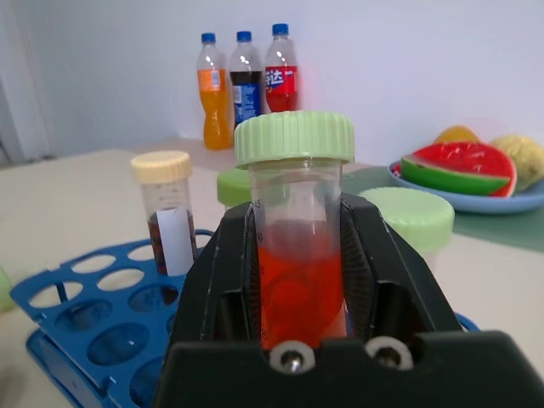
<question>What's the distance from my viewpoint to the spot at pixel <215, 62>, in millimetres? Tell me briefly.</question>
<answer>The spot at pixel <215, 62> sits 758 millimeters from the camera.</answer>
<question>What's the distance from my viewpoint to the spot at pixel <272, 118>, in millimetres? Tell me briefly.</question>
<answer>The spot at pixel <272, 118> sits 82 millimeters from the camera.</answer>
<question>What's the distance from my viewpoint to the spot at pixel <264, 222>, in millimetres? Tell me briefly.</question>
<answer>The spot at pixel <264, 222> sits 90 millimeters from the camera.</answer>
